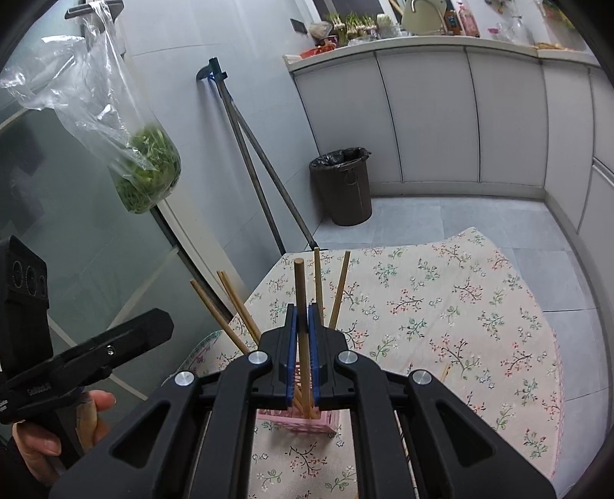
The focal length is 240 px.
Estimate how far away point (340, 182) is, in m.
0.93
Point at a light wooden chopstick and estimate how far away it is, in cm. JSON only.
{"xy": [335, 312], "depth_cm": 21.1}
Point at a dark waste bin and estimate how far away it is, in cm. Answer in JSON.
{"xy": [340, 172], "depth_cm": 89.7}
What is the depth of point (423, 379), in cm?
6.2
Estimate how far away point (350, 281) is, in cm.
43.1
